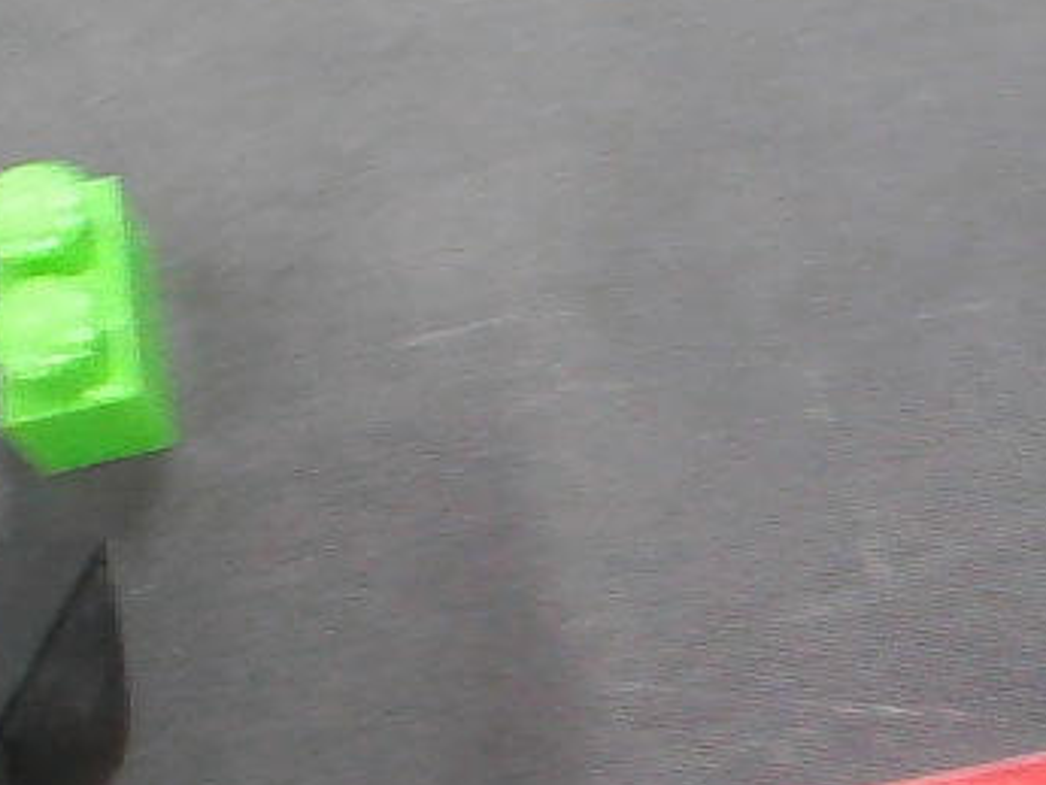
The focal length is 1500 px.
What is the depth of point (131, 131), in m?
0.44
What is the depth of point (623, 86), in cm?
44.8
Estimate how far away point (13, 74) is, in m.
0.45
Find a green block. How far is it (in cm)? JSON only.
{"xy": [71, 313], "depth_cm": 34.7}
